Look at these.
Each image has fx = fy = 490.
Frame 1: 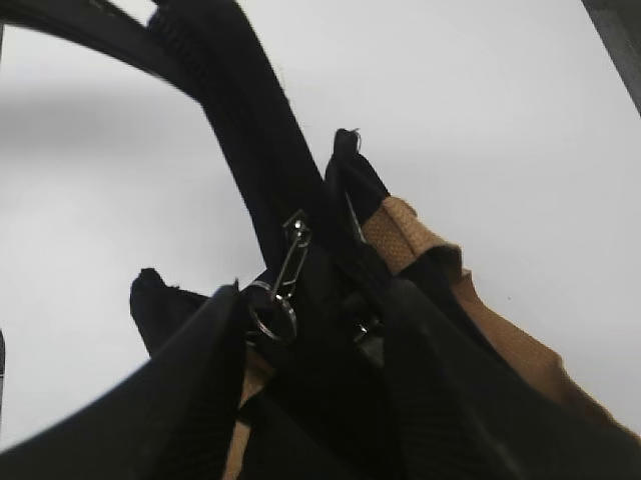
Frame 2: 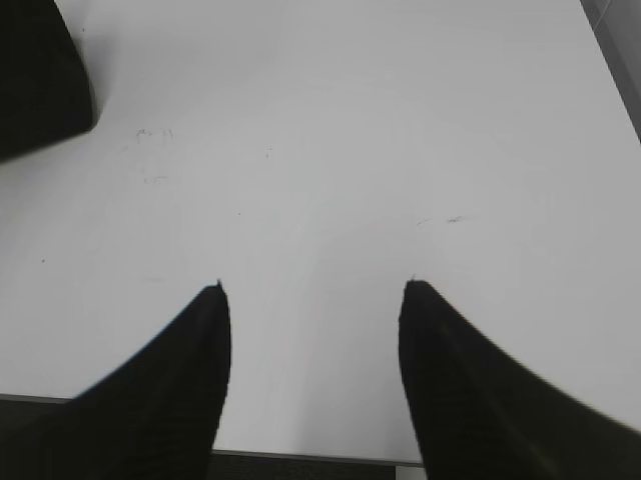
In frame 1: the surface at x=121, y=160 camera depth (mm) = 404
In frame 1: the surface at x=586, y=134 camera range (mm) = 438
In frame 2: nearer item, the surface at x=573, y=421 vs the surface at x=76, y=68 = surface at x=573, y=421
